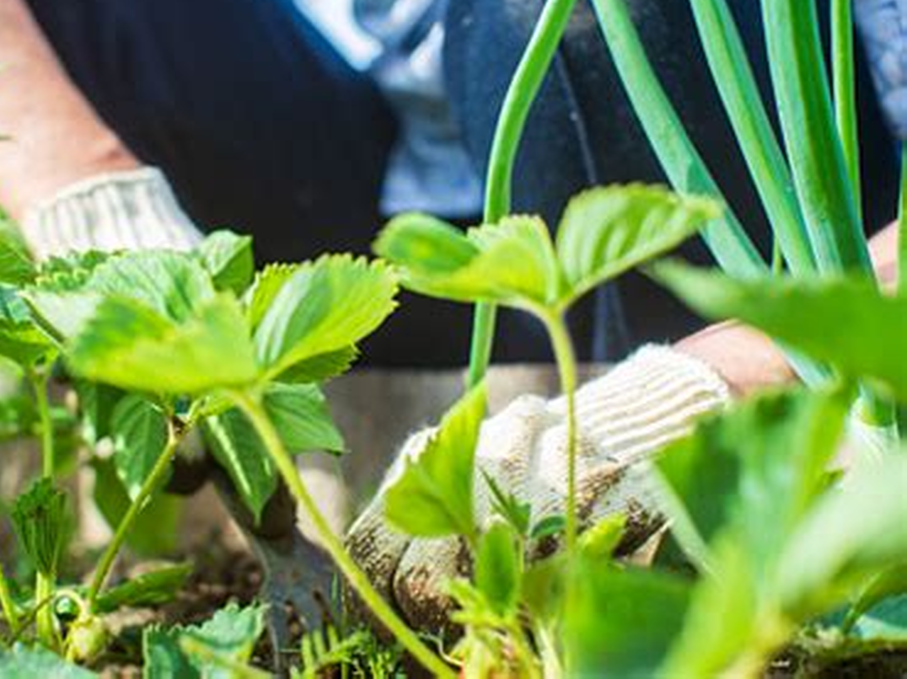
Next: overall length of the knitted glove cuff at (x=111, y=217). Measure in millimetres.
89
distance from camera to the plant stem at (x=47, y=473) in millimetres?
812
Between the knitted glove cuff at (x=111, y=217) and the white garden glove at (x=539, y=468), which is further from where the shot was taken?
knitted glove cuff
